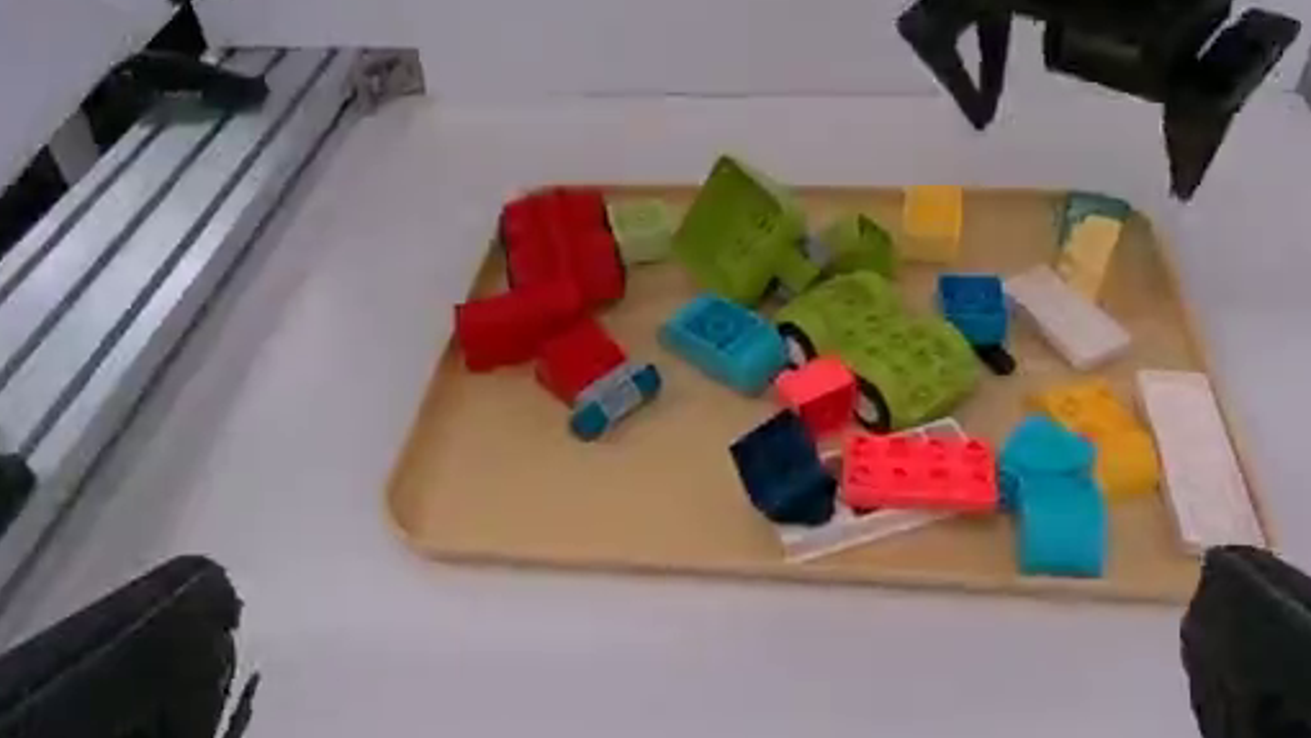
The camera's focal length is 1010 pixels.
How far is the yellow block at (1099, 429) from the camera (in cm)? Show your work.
Real span ~ 5.8 cm
Edge pixels: (1063, 385), (1150, 491)
Span in pixels = sqrt((1150 - 1063)**2 + (491 - 385)**2) = 137 px
Depth = focal length * real span / span in pixels = 1010 * 5.8 / 137 = 42.8 cm
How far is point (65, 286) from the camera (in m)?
0.531
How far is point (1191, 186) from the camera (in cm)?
40.9
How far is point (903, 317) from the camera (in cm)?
50.4
